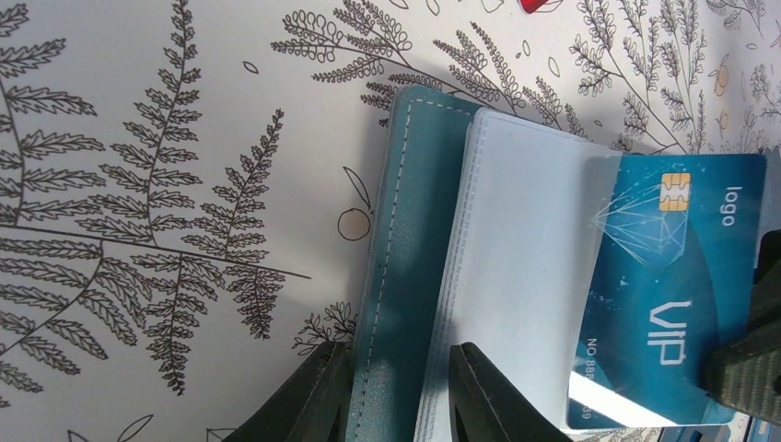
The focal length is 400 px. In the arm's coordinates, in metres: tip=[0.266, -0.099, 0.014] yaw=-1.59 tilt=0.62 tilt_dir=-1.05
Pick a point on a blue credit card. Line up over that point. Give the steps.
Blue credit card: at (676, 220)
Where the gripper would land: (384, 351)
Error right in the picture ≈ 0.089 m
Error up in the picture ≈ 0.029 m
Picture right, in the arm's axes = (cos(yaw), sin(yaw)) = (cos(-1.59), sin(-1.59)) = (-0.019, -1.000)
Picture up, in the arm's axes = (-sin(yaw), cos(yaw)) = (1.000, -0.019)
Move = error right × picture right + error up × picture up = 0.089 × (-0.019, -1.000) + 0.029 × (1.000, -0.019) = (0.027, -0.090) m
Target = tip + move = (0.266, -0.099) + (0.027, -0.090) = (0.293, -0.189) m
Distance to move = √(0.027² + (-0.090)²) = 0.094 m
Already lined up (within 0.02 m)? 0.094 ≥ 0.02, so no
